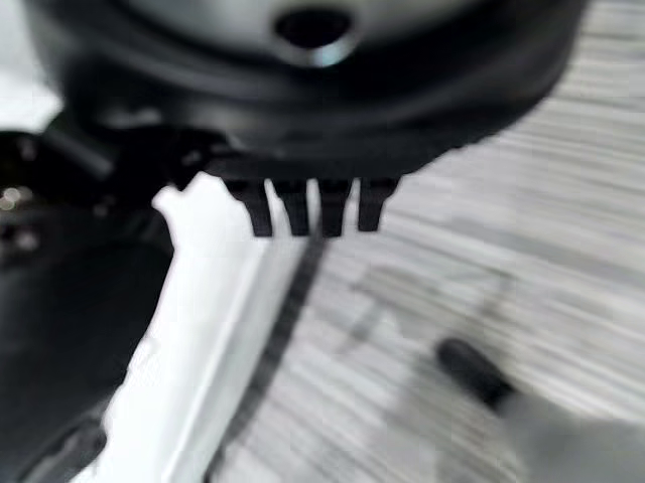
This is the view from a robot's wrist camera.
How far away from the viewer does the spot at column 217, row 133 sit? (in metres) ~0.065m
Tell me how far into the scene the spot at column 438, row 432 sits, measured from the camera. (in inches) ~21.7in
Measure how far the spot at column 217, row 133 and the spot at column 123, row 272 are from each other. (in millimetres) ~50mm
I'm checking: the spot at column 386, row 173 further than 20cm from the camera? no
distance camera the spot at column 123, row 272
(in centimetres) ~8.6cm
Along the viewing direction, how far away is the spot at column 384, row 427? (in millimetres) ~596mm
